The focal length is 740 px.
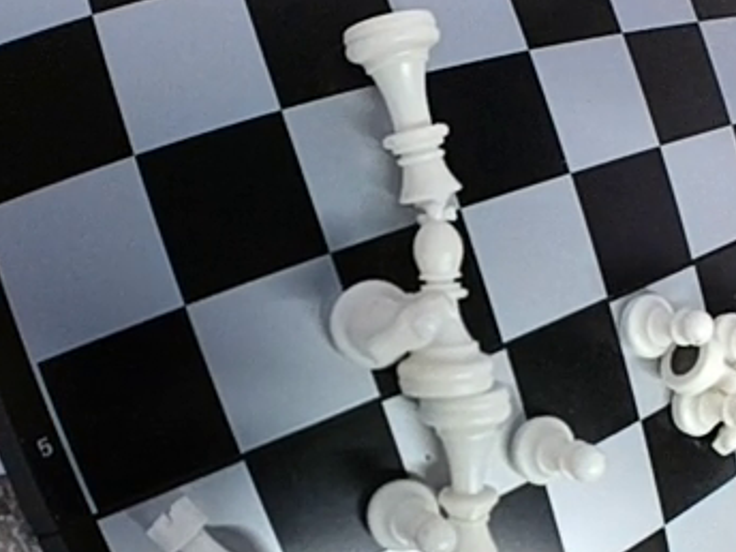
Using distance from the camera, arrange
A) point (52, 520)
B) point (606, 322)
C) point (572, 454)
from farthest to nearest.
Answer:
point (606, 322)
point (572, 454)
point (52, 520)

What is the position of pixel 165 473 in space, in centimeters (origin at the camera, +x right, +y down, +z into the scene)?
(-4.0, 3.9, 13.8)

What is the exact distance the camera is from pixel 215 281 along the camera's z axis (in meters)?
0.143

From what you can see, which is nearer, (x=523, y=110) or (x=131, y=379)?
(x=131, y=379)

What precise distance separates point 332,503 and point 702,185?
0.424 ft

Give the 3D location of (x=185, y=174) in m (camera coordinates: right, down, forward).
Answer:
(-0.036, -0.020, 0.143)

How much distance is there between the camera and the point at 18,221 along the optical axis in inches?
5.17

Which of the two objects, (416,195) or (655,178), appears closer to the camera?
(416,195)

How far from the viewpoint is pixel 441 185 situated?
0.148m

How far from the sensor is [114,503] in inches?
5.29

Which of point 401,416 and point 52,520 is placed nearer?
point 52,520

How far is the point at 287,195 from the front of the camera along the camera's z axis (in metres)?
0.149

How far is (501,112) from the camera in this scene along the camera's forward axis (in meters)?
0.166

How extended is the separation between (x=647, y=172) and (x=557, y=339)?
5.2cm

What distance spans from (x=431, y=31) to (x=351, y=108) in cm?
2.4

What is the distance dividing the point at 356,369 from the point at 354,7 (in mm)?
79

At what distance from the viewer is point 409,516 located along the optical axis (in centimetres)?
14.4

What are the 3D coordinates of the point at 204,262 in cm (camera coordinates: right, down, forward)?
(-3.2, -0.3, 14.3)

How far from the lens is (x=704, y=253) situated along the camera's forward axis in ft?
0.608

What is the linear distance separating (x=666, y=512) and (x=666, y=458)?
0.015m

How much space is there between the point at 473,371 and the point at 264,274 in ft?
0.150

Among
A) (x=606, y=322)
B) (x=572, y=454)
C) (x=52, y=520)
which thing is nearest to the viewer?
(x=52, y=520)

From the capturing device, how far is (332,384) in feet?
0.493
